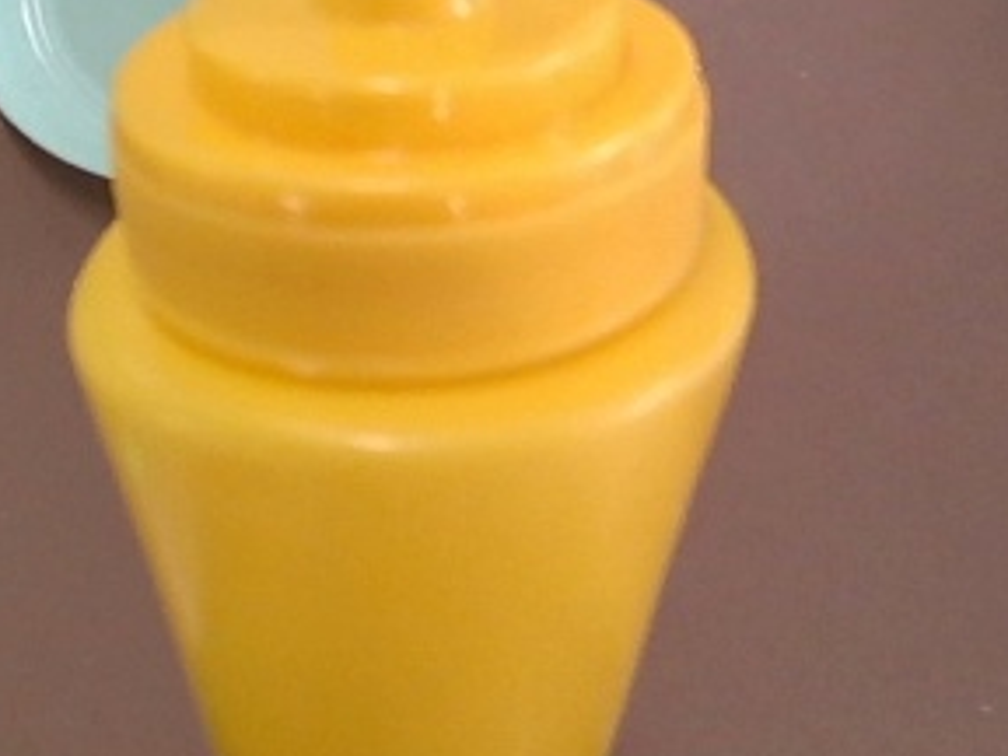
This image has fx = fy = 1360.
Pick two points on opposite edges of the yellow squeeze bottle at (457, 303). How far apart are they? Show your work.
Actual size ≈ 3.9 cm
Edges: (122, 204), (729, 384)
Size in the image = √((729 - 122)² + (384 - 204)²) = 633 px
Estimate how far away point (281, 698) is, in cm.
8.9
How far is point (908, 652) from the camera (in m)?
0.446
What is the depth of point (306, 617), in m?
0.084
